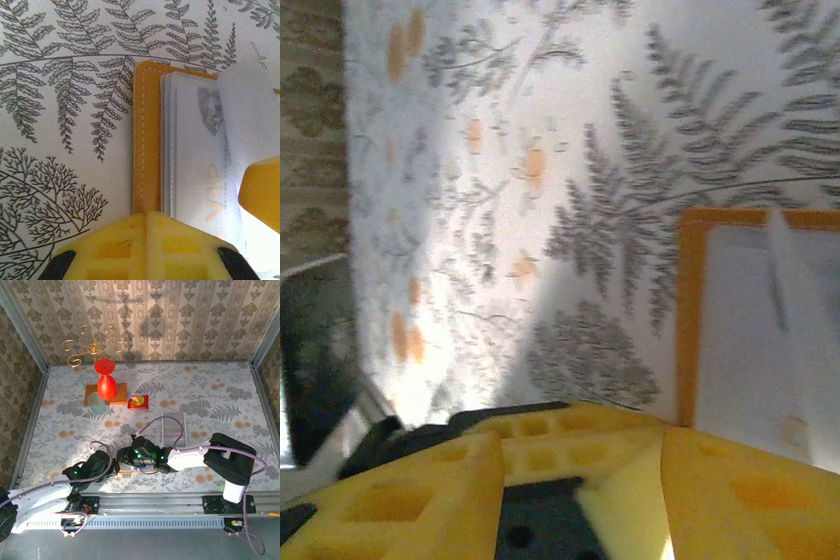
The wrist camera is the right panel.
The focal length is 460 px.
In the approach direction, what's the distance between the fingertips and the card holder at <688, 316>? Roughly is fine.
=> roughly 5 cm
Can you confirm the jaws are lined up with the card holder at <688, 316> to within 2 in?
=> yes
